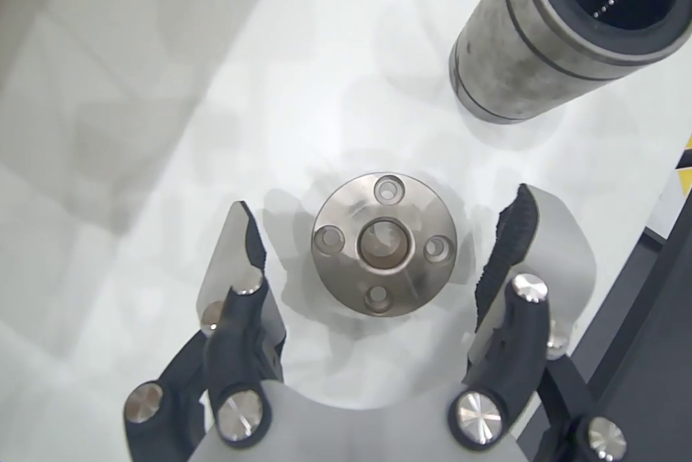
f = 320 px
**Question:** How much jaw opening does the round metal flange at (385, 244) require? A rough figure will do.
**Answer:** 52mm

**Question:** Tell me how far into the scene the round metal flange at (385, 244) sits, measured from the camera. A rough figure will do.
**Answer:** 114mm

